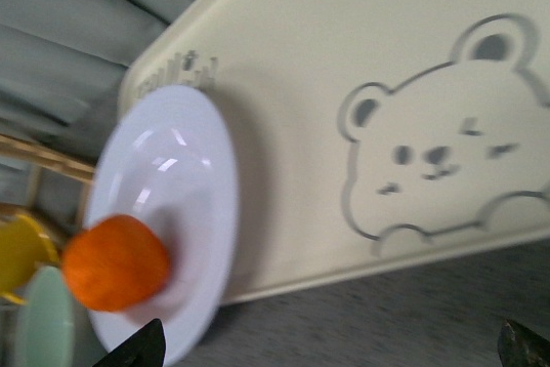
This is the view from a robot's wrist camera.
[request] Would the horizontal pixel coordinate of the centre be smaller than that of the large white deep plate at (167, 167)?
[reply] no
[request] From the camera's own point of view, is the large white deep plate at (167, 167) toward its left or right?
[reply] left
